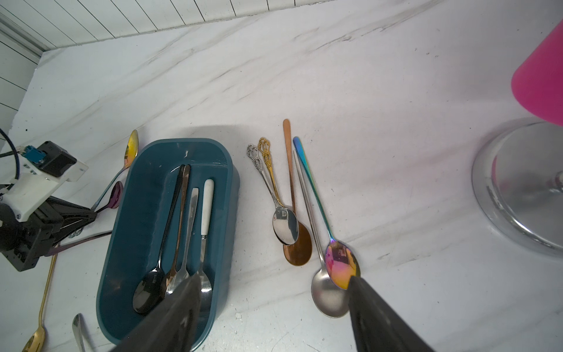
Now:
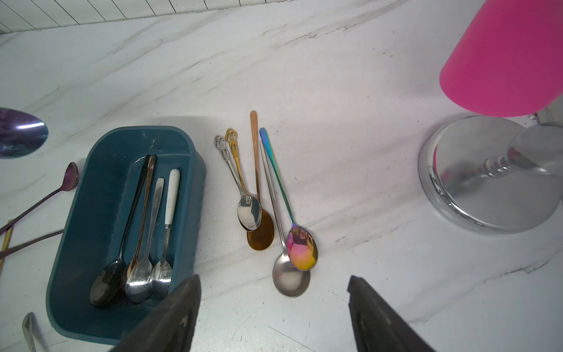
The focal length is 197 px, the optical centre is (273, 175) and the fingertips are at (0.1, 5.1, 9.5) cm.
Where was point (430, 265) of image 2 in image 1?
[488, 289]
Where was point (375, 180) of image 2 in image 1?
[421, 193]
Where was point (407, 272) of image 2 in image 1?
[461, 296]
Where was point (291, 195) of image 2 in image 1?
[328, 208]
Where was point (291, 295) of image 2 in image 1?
[332, 315]
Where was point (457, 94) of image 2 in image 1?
[532, 100]
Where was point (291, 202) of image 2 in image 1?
[328, 214]
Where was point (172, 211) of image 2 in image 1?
[208, 222]
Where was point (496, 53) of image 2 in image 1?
out of view
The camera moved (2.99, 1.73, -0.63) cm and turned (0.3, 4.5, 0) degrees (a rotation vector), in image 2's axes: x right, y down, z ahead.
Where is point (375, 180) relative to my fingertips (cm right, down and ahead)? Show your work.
In image 1: (421, 193)
Lens distortion: small
Corrected for the turn = (421, 193) rotated by (-0.3, -4.5, 0) degrees = (398, 193)
Disparity in x = 398 - 375 = 23 px
Pixels from centre = 398 - 273 = 125 px
Depth = (focal length · move right - pixels from centre · move ahead) / disparity = (197 · 2.99 - 125 · (-0.63)) / 23 = (589.03 - (-78.75)) / 23 = 667.78 / 23 = 29.0 cm
Right of the camera = (x - centre x) · depth / focal length = (375 - 273) · 29.0 / 197 = 15.0 cm
Down from the camera = (y - centre y) · depth / focal length = (180 - 175) · 29.0 / 197 = 0.7 cm
Offset = (right, down, depth) - fingertips = (15.0, 0.7, 29.0) - (0.1, 5.1, 9.5) = (14.9, -4.4, 19.5) cm
Would closing now pinch that exact spot? no
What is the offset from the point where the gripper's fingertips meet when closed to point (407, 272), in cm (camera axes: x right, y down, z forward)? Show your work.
In image 1: (461, 296)
Lens distortion: small
Corrected for the turn = (461, 296) rotated by (-0.3, -4.5, 0) degrees = (434, 289)
Disparity in x = 434 - 407 = 27 px
Pixels from centre = 434 - 273 = 161 px
Depth = (focal length · move right - pixels from centre · move ahead) / disparity = (197 · 2.99 - 161 · (-0.63)) / 27 = (589.03 - (-101.43)) / 27 = 690.46 / 27 = 25.6 cm
Right of the camera ≈ 17.4 cm
Down from the camera ≈ 11.8 cm
Offset = (right, down, depth) - fingertips = (17.4, 11.8, 25.6) - (0.1, 5.1, 9.5) = (17.3, 6.7, 16.1) cm
Would closing now pinch that exact spot? no
